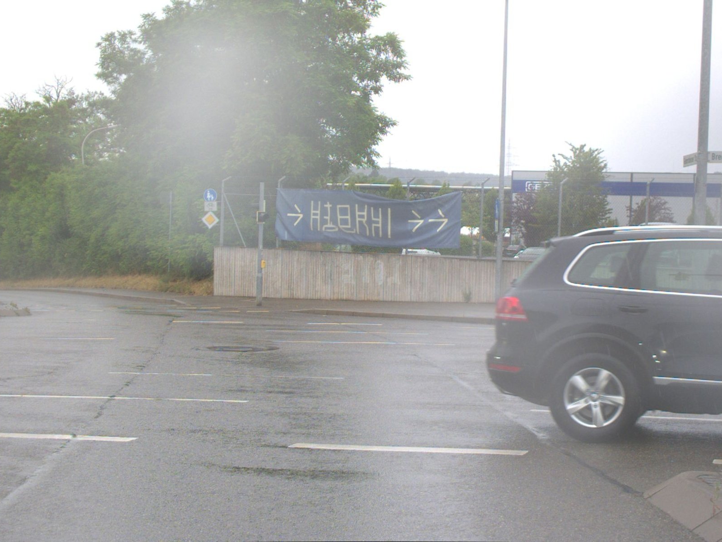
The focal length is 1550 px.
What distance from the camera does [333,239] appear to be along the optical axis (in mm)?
44164

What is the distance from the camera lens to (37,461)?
10.9m

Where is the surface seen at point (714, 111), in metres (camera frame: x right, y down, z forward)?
(4.50, -2.02, 19.68)

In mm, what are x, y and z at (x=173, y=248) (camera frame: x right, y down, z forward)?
(-7211, -878, 59337)

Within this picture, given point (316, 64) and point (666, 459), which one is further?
point (316, 64)

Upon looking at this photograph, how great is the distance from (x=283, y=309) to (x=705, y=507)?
30.5 meters

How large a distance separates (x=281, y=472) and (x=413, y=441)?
203 cm

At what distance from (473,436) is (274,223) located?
95.9 ft

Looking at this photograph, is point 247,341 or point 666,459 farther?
point 247,341

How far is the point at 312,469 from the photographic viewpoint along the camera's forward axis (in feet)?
35.0

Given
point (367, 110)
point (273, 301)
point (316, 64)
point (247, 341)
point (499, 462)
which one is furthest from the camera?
point (367, 110)

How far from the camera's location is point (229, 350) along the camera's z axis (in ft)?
76.0

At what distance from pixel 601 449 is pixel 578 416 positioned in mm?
341

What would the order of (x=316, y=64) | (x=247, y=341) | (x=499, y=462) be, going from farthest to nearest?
1. (x=316, y=64)
2. (x=247, y=341)
3. (x=499, y=462)

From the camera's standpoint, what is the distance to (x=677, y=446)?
12.0m

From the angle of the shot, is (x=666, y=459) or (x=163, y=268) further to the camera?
(x=163, y=268)

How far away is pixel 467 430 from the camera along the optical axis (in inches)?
487

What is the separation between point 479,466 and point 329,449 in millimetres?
1496

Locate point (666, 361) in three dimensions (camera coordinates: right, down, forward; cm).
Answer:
(237, 70, 1198)

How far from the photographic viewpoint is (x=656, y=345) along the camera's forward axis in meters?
12.0

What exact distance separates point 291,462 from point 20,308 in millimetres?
25526

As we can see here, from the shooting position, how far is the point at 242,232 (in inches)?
1941

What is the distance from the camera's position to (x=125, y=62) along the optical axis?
58.3 metres
